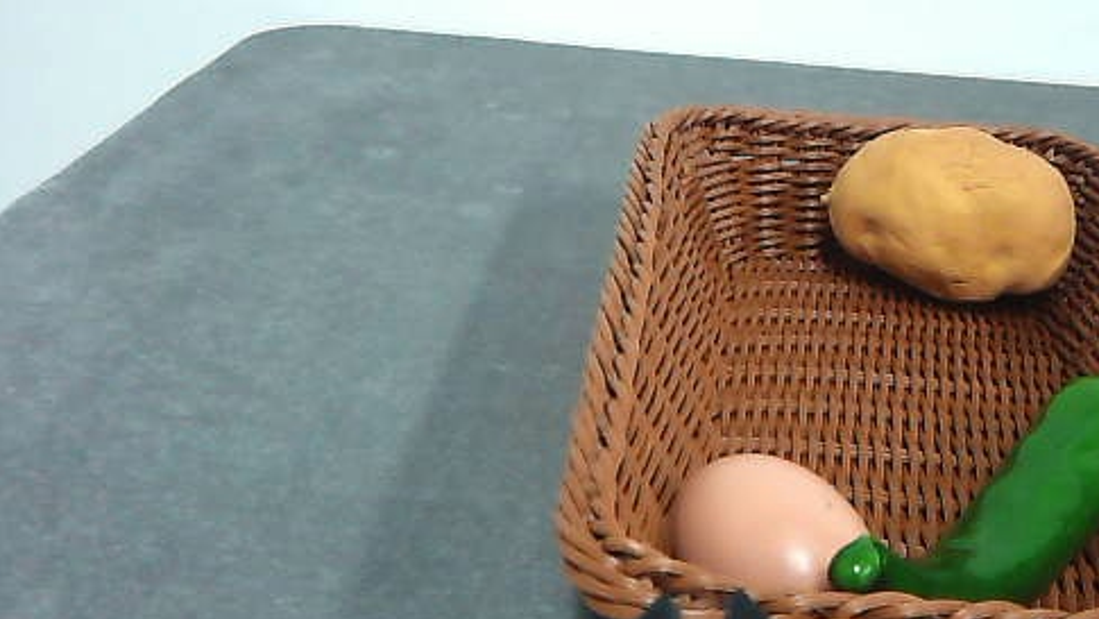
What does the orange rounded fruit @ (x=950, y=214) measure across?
6.4 cm

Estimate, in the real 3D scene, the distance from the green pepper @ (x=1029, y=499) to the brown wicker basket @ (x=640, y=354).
11.1 cm

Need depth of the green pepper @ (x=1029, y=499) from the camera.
27.3 cm

